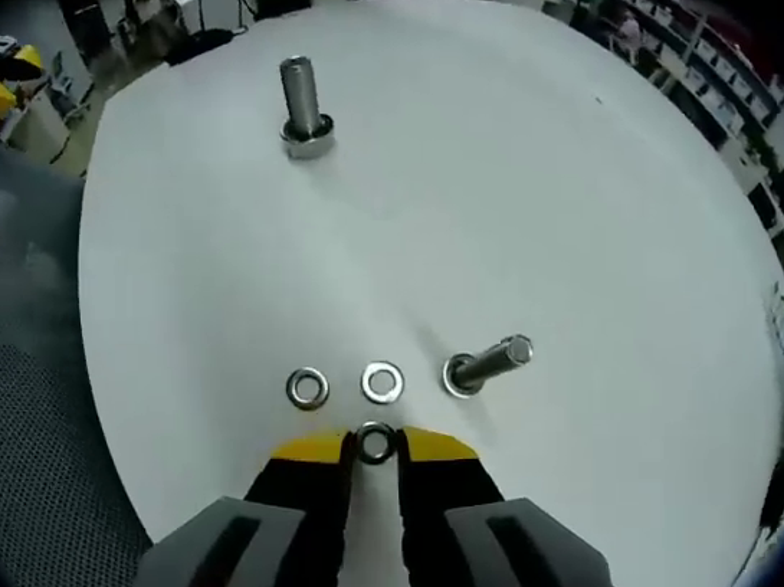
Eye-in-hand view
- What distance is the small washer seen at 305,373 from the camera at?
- 13.3 cm
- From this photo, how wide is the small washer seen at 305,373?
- 1.9 cm
